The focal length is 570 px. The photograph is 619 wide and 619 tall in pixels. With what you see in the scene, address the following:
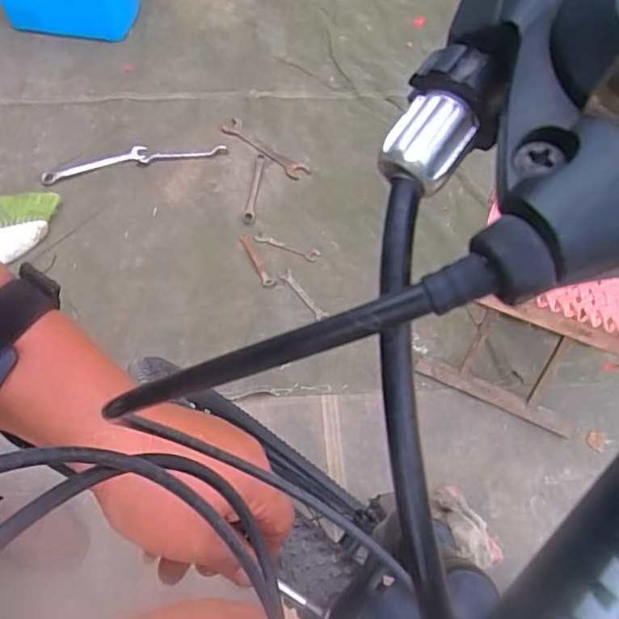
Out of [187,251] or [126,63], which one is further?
[126,63]

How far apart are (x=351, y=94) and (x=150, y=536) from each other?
146.2 cm

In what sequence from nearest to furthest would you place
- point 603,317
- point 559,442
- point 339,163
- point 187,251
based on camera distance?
point 603,317 → point 559,442 → point 187,251 → point 339,163

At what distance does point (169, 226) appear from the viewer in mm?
1310

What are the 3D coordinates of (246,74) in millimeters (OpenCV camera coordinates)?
(-171, -642, 1565)

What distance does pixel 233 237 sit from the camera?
1268mm

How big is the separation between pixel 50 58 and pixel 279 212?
0.837m

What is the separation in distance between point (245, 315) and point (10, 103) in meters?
0.867

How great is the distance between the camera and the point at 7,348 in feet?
0.810

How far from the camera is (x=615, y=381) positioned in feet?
3.609

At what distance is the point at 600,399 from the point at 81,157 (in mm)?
1267

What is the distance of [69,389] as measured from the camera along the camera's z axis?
261 mm

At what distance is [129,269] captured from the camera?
3.965 ft

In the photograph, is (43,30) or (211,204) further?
(43,30)

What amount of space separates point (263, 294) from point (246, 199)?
24.8 centimetres

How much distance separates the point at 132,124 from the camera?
4.825 feet

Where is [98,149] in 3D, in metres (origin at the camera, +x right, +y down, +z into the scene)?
(-0.521, -0.396, 1.413)

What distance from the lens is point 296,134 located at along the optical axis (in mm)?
1439

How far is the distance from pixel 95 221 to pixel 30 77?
56.8 centimetres

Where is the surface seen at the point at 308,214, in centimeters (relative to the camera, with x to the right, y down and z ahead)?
(-0.3, -21.8, 131.8)

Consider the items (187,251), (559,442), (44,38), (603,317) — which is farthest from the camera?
(44,38)

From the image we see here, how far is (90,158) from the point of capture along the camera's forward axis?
4.497 feet
